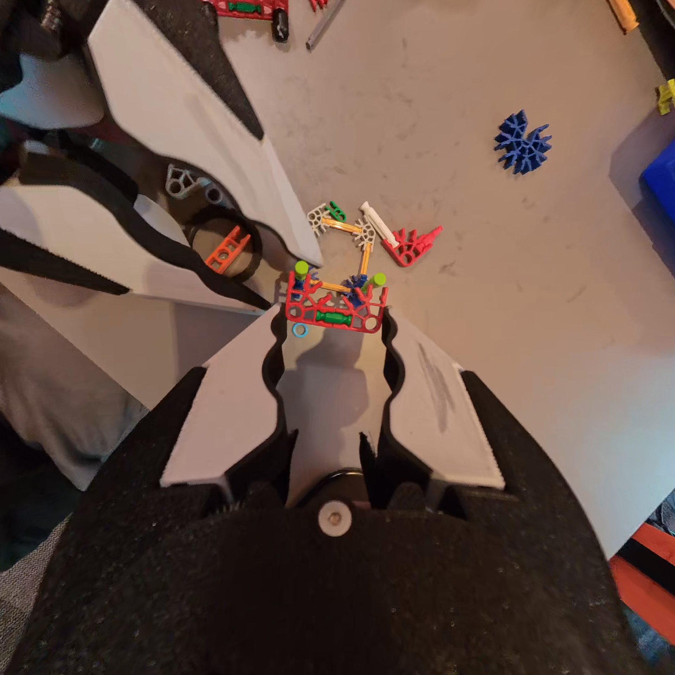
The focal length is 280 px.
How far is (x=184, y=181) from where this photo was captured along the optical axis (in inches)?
6.23

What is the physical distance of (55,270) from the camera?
0.097m

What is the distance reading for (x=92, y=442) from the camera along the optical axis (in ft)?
0.883

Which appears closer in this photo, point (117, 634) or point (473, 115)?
point (117, 634)

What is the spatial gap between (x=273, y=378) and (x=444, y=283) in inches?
5.59

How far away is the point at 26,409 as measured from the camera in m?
0.225

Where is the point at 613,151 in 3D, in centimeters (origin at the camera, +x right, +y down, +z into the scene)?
(19.7, -13.3, 20.2)

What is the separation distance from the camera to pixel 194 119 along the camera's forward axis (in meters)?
0.082

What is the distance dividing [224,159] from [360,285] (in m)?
0.094

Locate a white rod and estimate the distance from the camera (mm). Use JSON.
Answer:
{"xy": [380, 225], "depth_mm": 177}

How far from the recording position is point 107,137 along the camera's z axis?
0.145m

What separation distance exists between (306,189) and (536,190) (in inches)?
6.25

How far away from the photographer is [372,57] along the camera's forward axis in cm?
17.2

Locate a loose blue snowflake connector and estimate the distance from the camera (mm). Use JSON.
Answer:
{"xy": [523, 143], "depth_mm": 186}

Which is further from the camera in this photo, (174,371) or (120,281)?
(174,371)

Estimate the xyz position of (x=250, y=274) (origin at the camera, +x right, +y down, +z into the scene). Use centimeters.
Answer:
(-5.2, -3.7, 16.7)

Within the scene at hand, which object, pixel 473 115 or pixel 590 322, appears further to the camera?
pixel 590 322

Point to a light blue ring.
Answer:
[299,329]

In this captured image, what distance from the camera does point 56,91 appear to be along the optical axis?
84 mm

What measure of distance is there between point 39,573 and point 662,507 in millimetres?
2223
